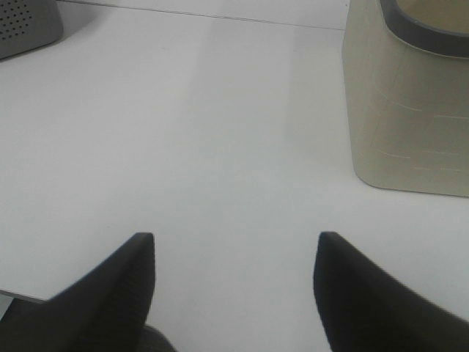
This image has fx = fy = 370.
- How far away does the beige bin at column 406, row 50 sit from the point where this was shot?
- 302 mm or so.
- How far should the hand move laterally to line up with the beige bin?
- Roughly 144 mm right for the beige bin.
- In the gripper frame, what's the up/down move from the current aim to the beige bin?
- Nudge it 50 mm up.
